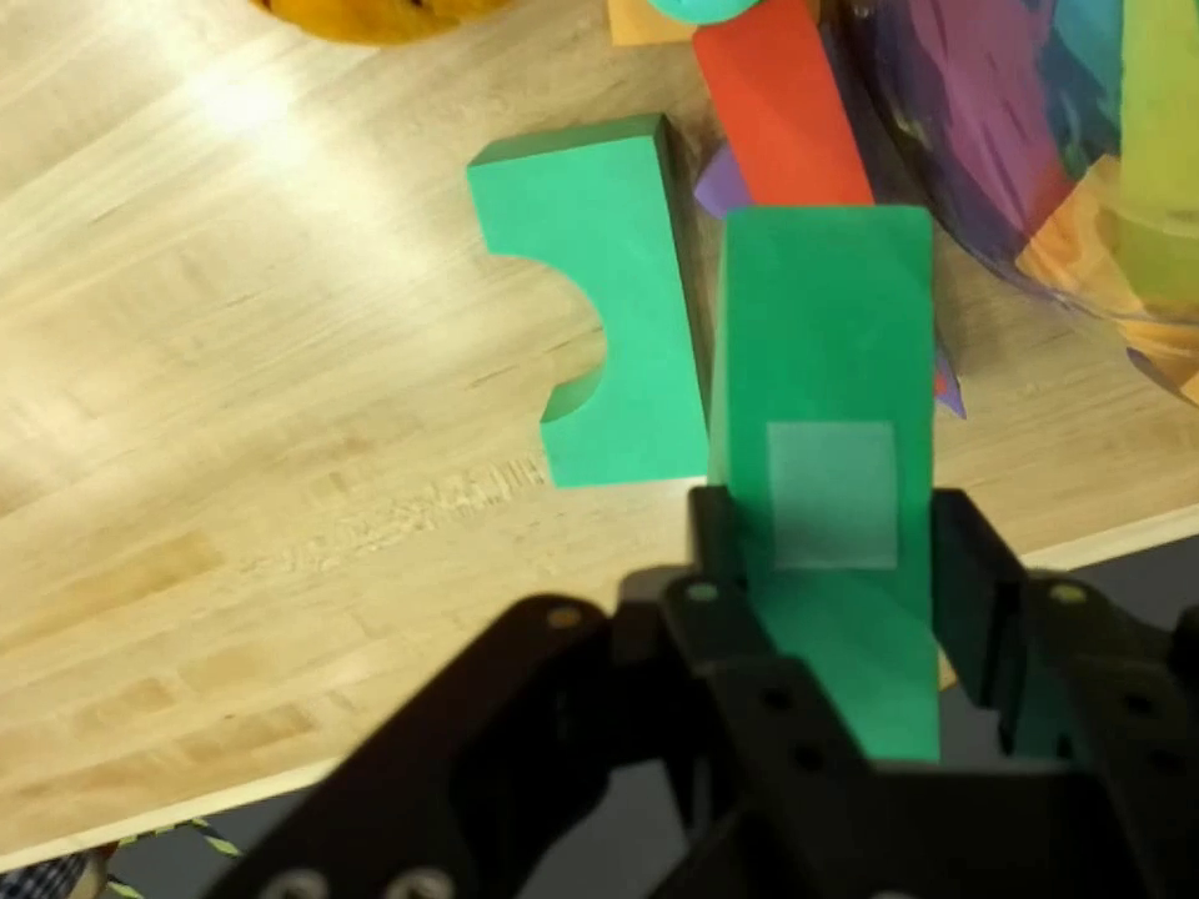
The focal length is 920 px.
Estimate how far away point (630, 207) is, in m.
0.354
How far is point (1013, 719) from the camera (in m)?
0.130
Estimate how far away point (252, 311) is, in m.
0.434
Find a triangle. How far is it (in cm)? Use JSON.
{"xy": [829, 324], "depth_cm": 15.7}
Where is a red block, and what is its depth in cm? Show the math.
Pixel: (784, 108)
Edges: (725, 134), (839, 95)
Span in pixels = √((839 − 725)² + (134 − 95)²) = 120 px
Physical span ≈ 3.8 cm
Distance from the camera = focal length × physical span ÷ span in pixels = 920 × 3.8 ÷ 120 = 29.1 cm
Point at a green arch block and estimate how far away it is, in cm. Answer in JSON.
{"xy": [628, 301], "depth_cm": 37.4}
